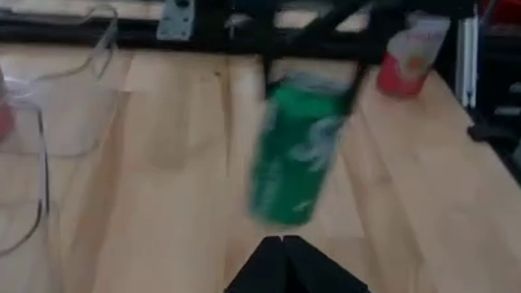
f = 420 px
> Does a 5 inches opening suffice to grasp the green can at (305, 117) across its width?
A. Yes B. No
A
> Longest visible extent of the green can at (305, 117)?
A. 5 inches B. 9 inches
A
